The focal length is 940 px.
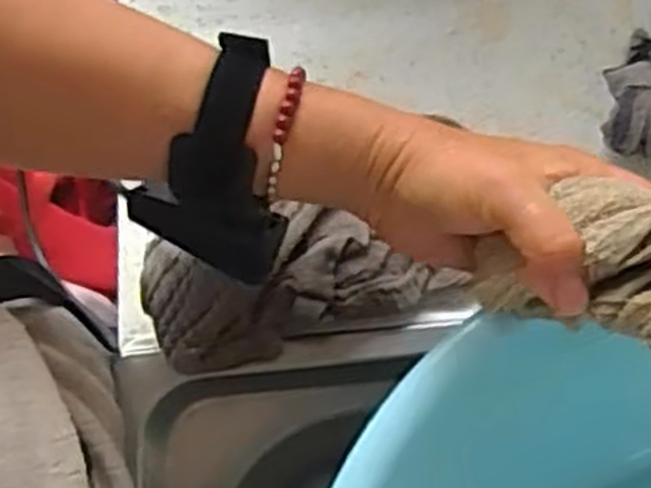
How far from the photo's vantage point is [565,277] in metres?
0.349

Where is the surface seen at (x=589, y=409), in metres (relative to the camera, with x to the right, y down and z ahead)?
(0.129, 0.080, 0.464)

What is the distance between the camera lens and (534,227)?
1.143 feet

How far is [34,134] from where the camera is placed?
0.384 metres

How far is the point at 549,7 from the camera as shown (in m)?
0.553

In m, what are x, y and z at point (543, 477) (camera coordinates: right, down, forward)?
(0.107, 0.112, 0.468)

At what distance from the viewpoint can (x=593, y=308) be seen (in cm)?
35.3

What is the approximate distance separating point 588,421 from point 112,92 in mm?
274

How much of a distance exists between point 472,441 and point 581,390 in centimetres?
6.1

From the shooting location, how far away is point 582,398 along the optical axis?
462 millimetres

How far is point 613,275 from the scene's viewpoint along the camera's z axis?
35.0 centimetres

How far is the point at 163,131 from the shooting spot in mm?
385

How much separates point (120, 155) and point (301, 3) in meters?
0.209

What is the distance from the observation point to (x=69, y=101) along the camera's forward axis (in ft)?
1.228

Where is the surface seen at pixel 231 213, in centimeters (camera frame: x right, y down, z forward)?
(-4.1, -1.4, 41.8)

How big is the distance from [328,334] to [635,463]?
0.166 meters
